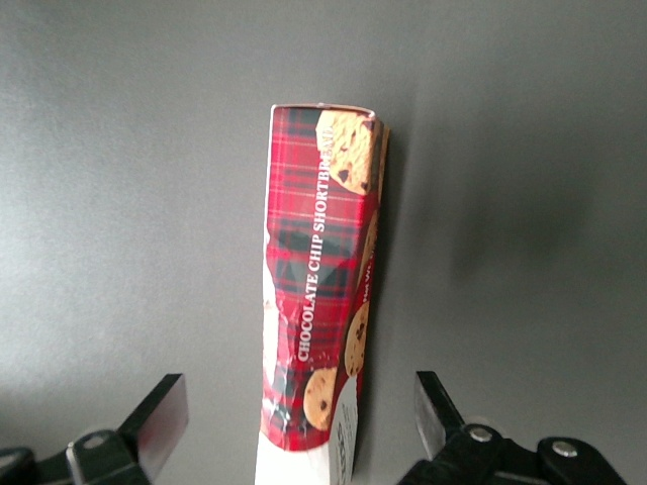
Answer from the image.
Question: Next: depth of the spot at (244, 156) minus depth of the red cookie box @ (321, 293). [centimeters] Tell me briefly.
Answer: Around 8.1 cm, I think.

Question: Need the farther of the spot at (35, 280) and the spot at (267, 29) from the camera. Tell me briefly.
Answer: It would be the spot at (35, 280).

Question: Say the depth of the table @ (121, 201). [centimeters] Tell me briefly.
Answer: Its depth is about 26.3 cm.

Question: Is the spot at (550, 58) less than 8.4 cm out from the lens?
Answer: No.

